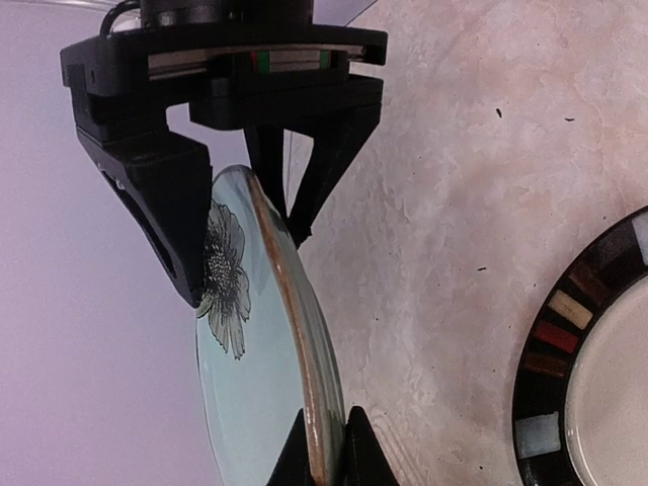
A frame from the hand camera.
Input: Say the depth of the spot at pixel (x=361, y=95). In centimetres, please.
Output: The spot at pixel (x=361, y=95) sits about 11.3 centimetres away.
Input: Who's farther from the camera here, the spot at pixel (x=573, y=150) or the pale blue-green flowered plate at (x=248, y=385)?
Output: The spot at pixel (x=573, y=150) is further away.
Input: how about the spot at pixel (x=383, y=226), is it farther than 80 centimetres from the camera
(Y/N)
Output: N
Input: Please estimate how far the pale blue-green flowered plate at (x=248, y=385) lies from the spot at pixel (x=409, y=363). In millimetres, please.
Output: My estimate is 195 millimetres.
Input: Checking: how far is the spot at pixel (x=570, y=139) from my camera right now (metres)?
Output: Its depth is about 0.206 metres.
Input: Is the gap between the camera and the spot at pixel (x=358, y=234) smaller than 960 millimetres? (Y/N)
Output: Y
